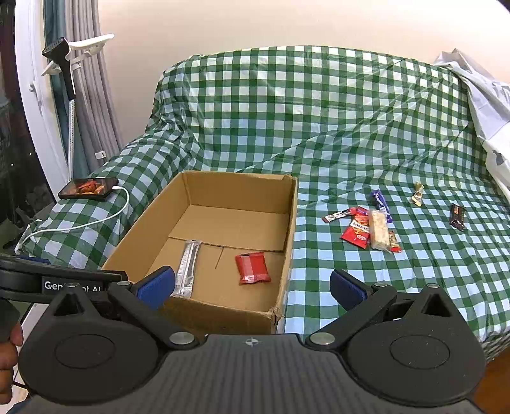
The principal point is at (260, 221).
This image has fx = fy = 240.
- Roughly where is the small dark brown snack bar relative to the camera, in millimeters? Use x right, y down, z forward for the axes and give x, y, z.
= (595, 21, 508)
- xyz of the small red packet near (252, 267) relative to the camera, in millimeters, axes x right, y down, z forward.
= (0, 101, 436)
